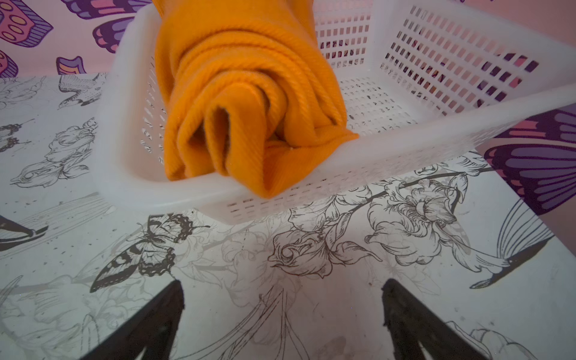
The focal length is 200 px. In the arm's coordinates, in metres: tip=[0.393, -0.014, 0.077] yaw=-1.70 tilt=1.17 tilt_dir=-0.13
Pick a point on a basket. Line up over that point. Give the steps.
Basket: at (427, 60)
Spot straight below the gripper: (284, 316)
Offset right in the image ≈ 0.187 m
Offset up in the image ≈ 0.262 m
Image right, in the arm's axes = (cos(yaw), sin(yaw)) = (cos(-1.70), sin(-1.70)) = (-0.129, -0.992)
Image up, in the arm's axes = (-sin(yaw), cos(yaw)) = (0.992, -0.129)
Move = offset right × image right + offset up × image up = 0.187 × (-0.129, -0.992) + 0.262 × (0.992, -0.129) = (0.236, -0.219) m
New position = tip + move = (0.393, -0.014) + (0.236, -0.219) = (0.629, -0.233) m
Distance to move = √(0.236² + (-0.219)²) = 0.322 m
Lined up before the move (within 0.02 m)? 0.322 ≥ 0.02, so no
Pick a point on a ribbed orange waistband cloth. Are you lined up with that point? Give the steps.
Ribbed orange waistband cloth: at (249, 84)
Spot straight below the gripper: (284, 316)
Offset right in the image ≈ -0.014 m
Offset up in the image ≈ 0.046 m
Image right, in the arm's axes = (cos(yaw), sin(yaw)) = (cos(-1.70), sin(-1.70)) = (-0.129, -0.992)
Image up, in the arm's axes = (-sin(yaw), cos(yaw)) = (0.992, -0.129)
Move = offset right × image right + offset up × image up = -0.014 × (-0.129, -0.992) + 0.046 × (0.992, -0.129) = (0.047, 0.008) m
New position = tip + move = (0.393, -0.014) + (0.047, 0.008) = (0.440, -0.006) m
Distance to move = √(0.047² + 0.008²) = 0.048 m
Lined up (within 0.02 m)? 0.048 ≥ 0.02, so no
